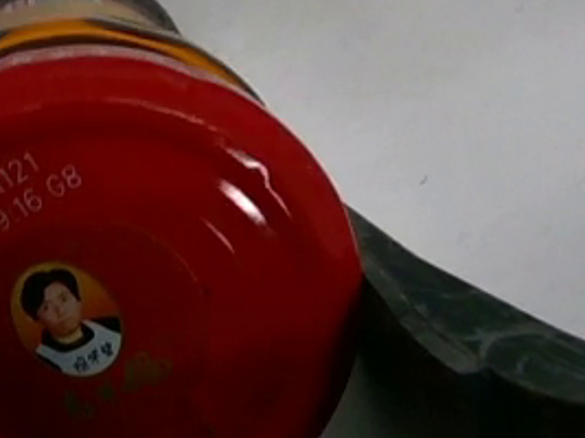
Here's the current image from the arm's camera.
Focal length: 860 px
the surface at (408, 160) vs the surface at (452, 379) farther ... surface at (408, 160)
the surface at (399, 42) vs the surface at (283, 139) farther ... surface at (399, 42)
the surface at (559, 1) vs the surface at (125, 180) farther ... surface at (559, 1)
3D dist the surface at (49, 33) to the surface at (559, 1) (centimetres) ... 19.2
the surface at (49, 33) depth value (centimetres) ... 10.9
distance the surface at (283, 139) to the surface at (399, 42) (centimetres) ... 15.7
